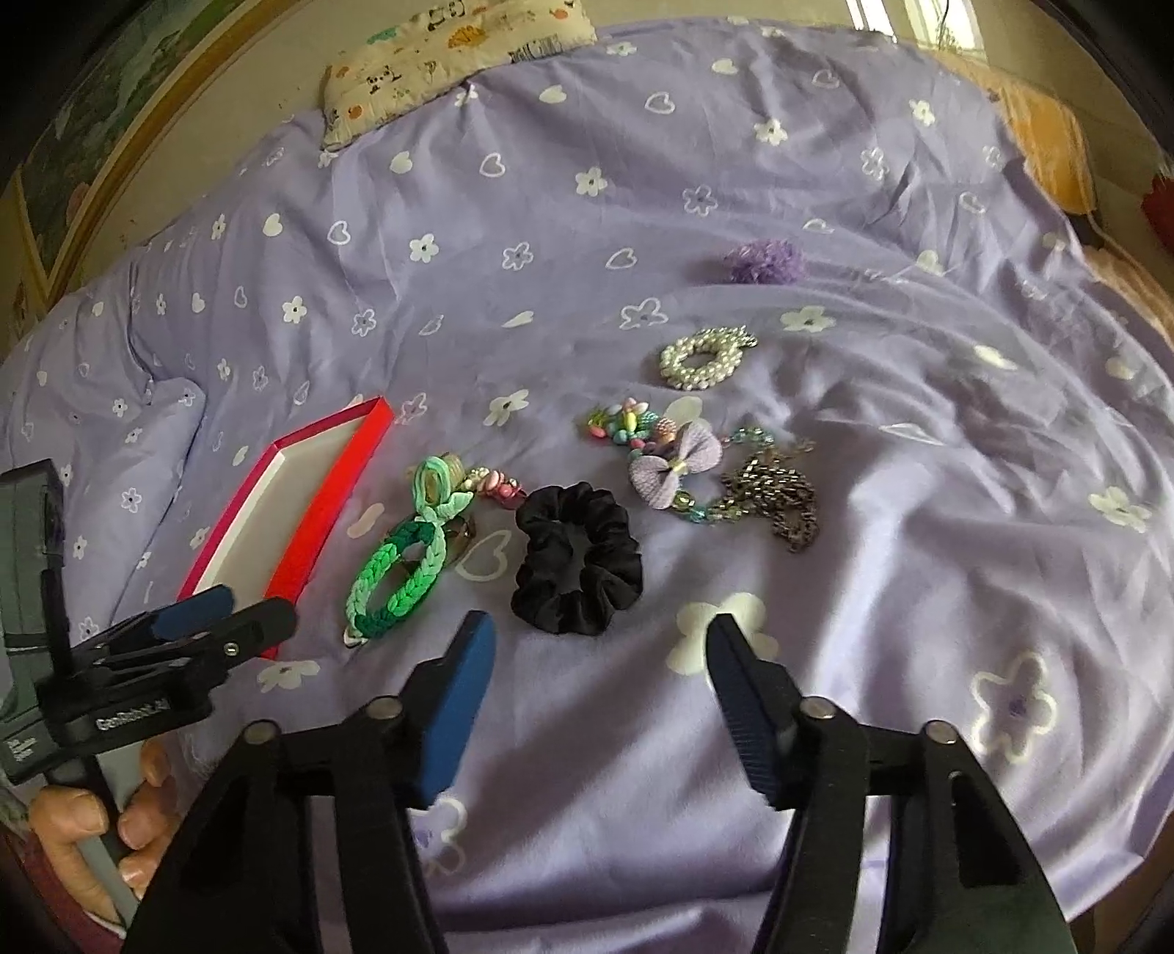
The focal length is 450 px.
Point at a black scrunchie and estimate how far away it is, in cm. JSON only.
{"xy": [609, 581], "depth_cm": 18.0}
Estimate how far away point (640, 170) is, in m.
0.451
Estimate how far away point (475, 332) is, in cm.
46.1
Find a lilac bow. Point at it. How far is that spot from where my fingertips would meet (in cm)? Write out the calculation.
Where the fingertips would meet: pixel (599, 628), depth: about 12.9 cm
Lilac bow: pixel (698, 452), depth: about 22.2 cm
Forward = object depth - fingertip depth = 22.2 - 12.9 = 9.3 cm
Right of the fingertips: about 5.0 cm
Down from the fingertips: about -6.2 cm
Straight-line distance = sqrt(forward^2 + right^2 + down^2) = sqrt(9.3^2 + 5.0^2 + (-6.2)^2) = 12.2 cm
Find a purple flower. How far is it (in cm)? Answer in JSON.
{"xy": [768, 260], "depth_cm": 34.2}
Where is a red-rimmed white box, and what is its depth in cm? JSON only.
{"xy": [263, 548], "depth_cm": 35.9}
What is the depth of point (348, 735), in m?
0.065
